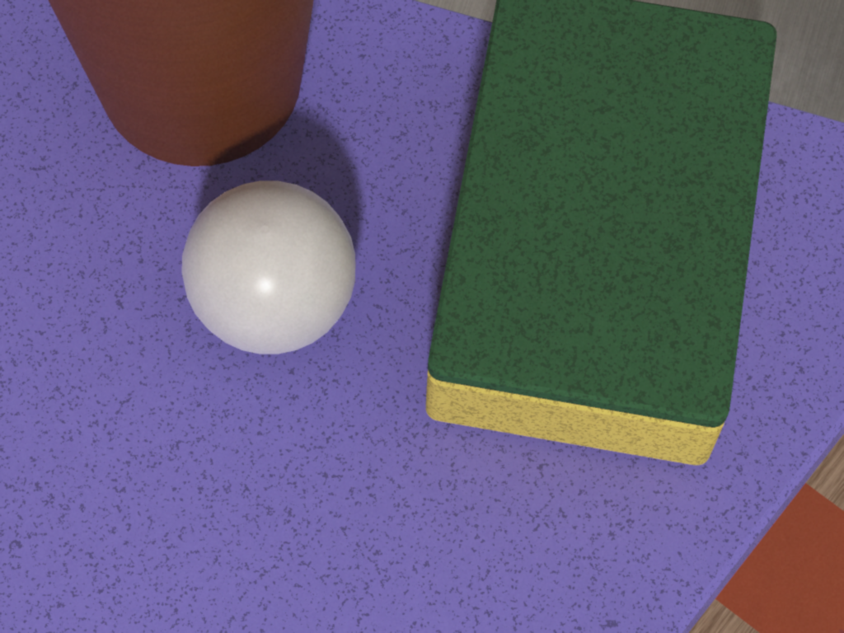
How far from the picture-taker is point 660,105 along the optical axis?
513 millimetres

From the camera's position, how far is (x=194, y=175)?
54.2cm

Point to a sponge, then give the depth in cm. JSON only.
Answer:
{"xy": [604, 227], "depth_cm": 50.0}

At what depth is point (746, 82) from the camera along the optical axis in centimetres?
51.6

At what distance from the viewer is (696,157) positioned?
508mm

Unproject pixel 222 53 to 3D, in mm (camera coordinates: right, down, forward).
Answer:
(-46, -61, 479)

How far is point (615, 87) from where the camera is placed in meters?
0.52

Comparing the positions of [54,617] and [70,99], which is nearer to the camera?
[54,617]

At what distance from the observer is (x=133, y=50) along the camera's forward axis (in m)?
0.47

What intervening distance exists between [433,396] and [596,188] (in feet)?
0.21

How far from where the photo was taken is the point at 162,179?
1.776ft

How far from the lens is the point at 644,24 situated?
1.714ft

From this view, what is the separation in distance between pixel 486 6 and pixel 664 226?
98 millimetres

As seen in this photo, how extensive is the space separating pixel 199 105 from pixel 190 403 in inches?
2.93

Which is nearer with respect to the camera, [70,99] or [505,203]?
[505,203]

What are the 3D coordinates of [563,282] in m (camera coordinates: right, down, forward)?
(0.034, -0.008, 0.494)

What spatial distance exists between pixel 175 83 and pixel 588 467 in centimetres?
13.8

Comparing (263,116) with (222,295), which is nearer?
(222,295)
